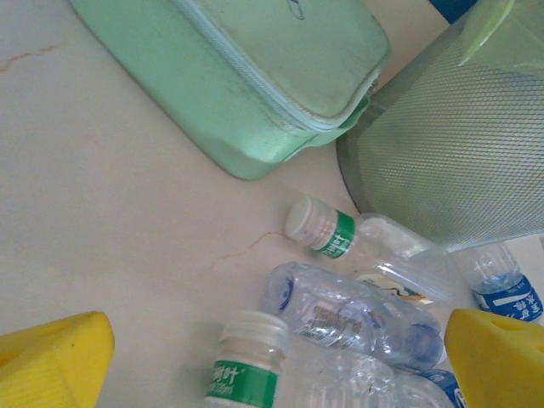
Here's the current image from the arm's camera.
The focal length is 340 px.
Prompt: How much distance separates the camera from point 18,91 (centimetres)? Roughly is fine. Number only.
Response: 21

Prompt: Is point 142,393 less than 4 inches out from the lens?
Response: No.

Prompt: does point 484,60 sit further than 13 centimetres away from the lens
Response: Yes.

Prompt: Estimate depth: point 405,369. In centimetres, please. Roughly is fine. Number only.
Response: 27

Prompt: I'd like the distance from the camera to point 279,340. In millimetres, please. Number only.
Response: 193

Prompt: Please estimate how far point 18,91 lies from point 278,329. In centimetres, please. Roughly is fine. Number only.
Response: 22

